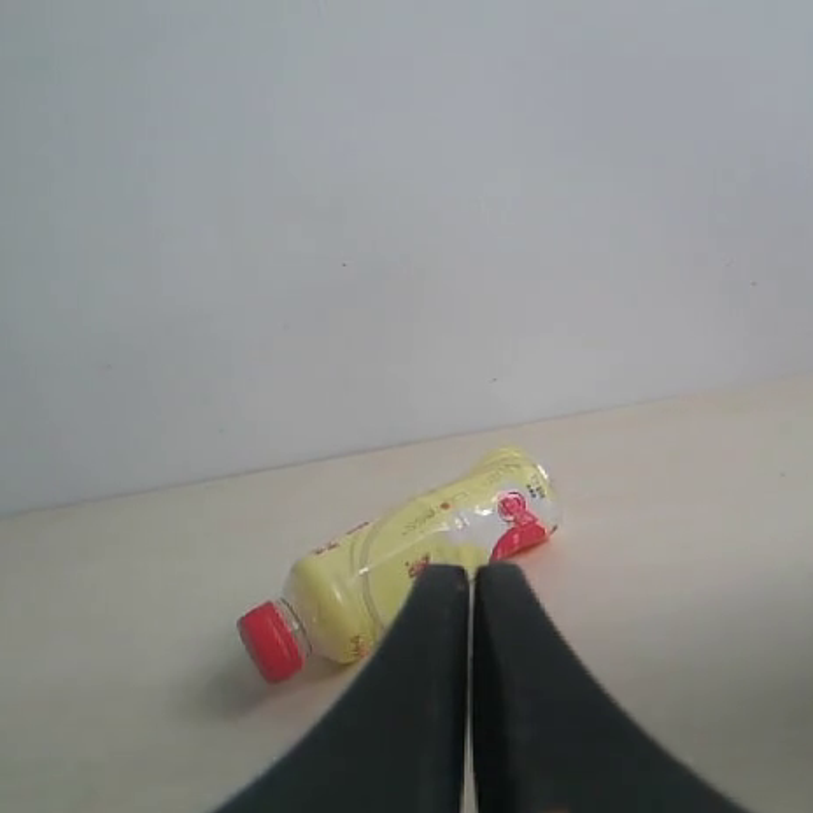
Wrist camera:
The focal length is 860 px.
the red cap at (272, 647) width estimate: 2.1 centimeters
